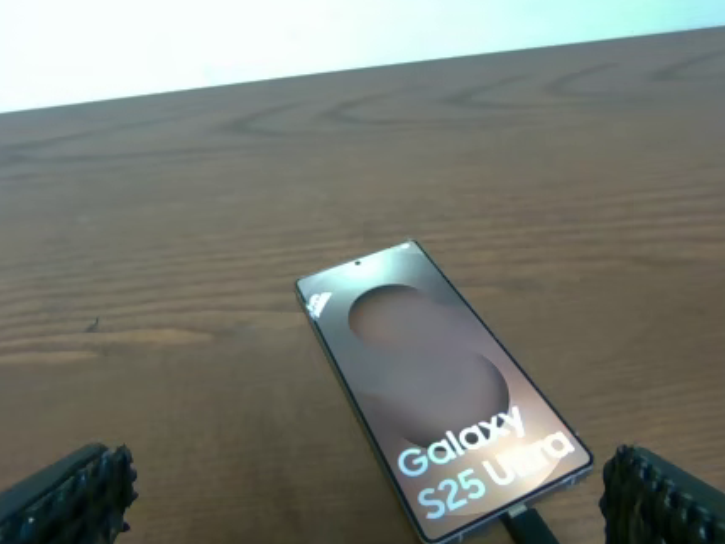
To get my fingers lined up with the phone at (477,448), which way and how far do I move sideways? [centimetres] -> Right 4.6 centimetres
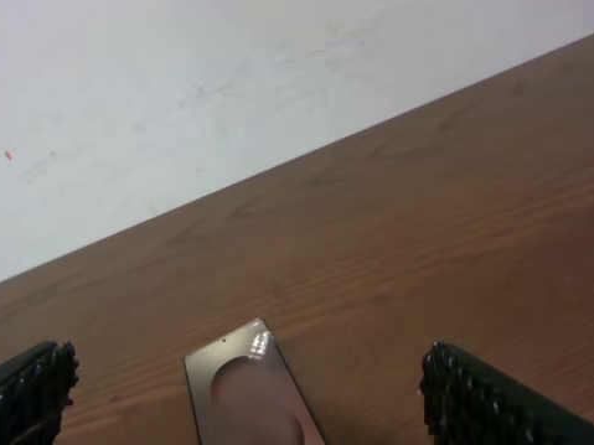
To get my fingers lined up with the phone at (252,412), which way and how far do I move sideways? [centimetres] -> Right 0.3 centimetres
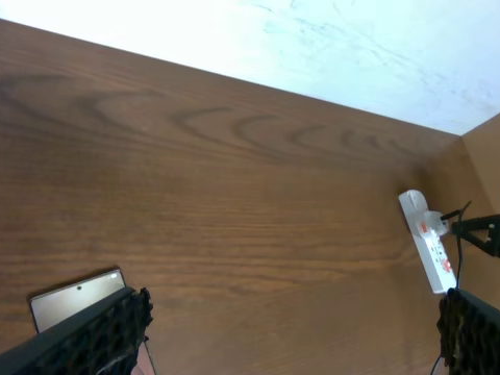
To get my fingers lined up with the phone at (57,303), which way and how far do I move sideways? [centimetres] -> Left 21.5 centimetres
